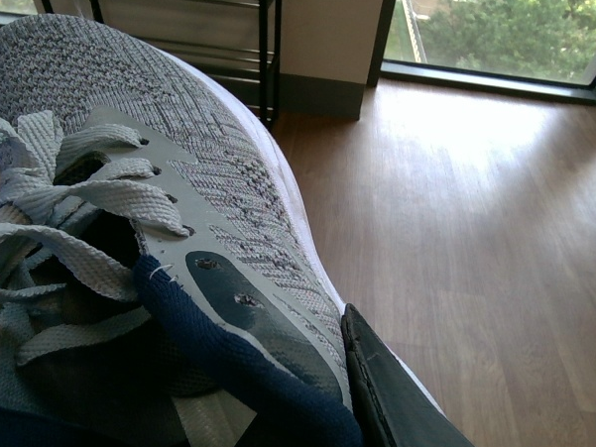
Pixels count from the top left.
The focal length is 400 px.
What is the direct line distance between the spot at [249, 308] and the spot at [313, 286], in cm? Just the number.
2.3
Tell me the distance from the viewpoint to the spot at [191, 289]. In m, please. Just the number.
0.068
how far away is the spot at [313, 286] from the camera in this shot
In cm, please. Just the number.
9.0
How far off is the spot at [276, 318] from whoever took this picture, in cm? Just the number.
7.3
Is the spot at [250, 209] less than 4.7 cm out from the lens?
no
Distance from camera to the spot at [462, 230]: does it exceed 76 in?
no
